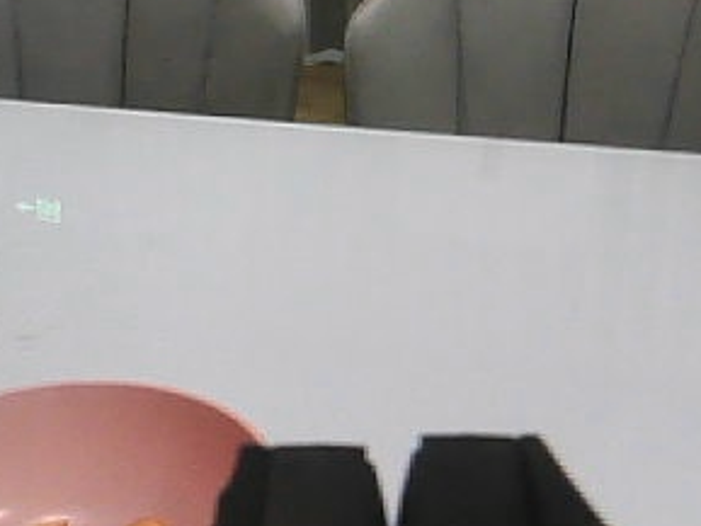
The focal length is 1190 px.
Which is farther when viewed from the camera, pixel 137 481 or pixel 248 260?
pixel 248 260

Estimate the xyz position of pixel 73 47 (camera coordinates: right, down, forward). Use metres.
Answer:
(-0.335, -0.262, 1.442)

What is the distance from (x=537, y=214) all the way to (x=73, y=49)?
2.763ft

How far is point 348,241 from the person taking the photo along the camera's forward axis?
71.8 centimetres

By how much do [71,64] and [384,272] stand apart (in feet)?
2.89

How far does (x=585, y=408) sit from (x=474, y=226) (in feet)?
0.74

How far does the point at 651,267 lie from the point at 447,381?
0.20m

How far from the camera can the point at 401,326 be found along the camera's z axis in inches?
24.31

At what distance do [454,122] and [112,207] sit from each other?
0.65 meters

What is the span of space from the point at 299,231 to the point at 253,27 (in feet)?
2.12

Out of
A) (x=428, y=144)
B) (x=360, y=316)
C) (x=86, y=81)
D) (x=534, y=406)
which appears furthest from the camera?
(x=86, y=81)

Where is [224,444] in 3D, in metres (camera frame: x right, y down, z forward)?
(-0.043, 0.062, 0.414)

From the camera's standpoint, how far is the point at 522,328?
61.9 cm

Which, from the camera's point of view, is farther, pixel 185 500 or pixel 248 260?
pixel 248 260

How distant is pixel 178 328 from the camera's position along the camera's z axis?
0.61 metres

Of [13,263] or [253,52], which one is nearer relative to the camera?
[13,263]

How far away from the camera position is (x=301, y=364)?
1.889 ft

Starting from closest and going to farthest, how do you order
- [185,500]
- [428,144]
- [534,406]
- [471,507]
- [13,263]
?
[471,507] < [185,500] < [534,406] < [13,263] < [428,144]

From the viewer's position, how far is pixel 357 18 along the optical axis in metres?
1.27

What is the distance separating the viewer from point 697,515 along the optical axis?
472 mm

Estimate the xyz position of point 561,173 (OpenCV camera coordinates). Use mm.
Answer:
(151, -64, 851)

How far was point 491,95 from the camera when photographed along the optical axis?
4.388ft

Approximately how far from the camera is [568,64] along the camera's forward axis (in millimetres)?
1336
